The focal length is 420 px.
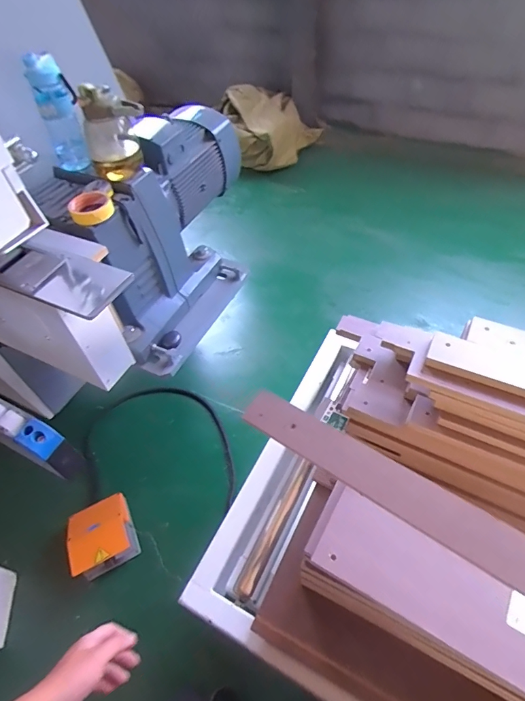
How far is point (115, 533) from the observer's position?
128.9cm

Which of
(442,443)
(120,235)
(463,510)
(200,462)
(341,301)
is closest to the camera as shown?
(463,510)

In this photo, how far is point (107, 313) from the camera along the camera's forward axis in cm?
89.2

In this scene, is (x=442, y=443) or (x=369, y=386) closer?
(x=442, y=443)

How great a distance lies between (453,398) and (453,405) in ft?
0.04

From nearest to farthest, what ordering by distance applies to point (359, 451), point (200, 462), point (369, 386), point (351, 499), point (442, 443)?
point (359, 451), point (351, 499), point (442, 443), point (369, 386), point (200, 462)

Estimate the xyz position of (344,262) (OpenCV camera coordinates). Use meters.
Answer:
(0.443, -0.477, 2.252)

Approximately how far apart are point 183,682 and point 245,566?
1.988 feet

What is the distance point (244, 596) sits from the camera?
748 millimetres

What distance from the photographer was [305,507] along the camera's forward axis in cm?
82.2

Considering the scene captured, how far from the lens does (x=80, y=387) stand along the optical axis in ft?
5.14

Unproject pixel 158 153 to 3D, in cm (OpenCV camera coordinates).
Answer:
(-27.6, -52.4, 110.8)

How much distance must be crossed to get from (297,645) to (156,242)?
92.1 centimetres

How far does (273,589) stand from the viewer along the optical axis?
0.71 meters

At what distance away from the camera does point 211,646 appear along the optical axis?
1159 mm

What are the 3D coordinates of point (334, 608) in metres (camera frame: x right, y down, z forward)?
(0.127, 0.455, 0.735)

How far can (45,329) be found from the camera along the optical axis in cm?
91.3

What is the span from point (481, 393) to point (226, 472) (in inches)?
42.96

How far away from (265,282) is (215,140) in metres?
0.91

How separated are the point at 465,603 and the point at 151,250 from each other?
94.9 centimetres

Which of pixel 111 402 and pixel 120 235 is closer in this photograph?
pixel 120 235

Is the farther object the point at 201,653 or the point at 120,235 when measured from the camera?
the point at 201,653

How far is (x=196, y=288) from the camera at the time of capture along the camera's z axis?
4.126ft
